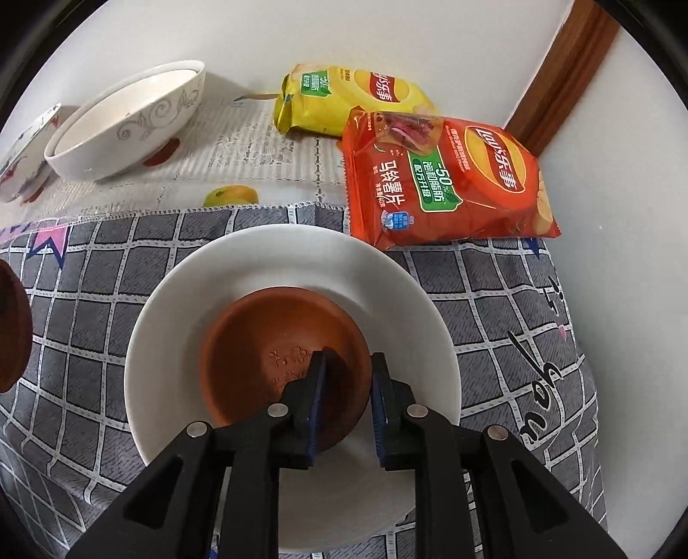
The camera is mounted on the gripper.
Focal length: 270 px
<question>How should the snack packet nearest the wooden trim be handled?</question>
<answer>Grip gently to avoid crushing it</answer>
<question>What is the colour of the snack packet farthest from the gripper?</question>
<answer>Mostly yellow</answer>
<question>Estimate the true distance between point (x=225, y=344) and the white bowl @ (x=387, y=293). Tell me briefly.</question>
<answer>approx 69 millimeters</answer>
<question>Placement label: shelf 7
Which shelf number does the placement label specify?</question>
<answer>Shelf 7</answer>
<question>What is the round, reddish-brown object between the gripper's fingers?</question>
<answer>It is a small reddish-brown bowl.</answer>
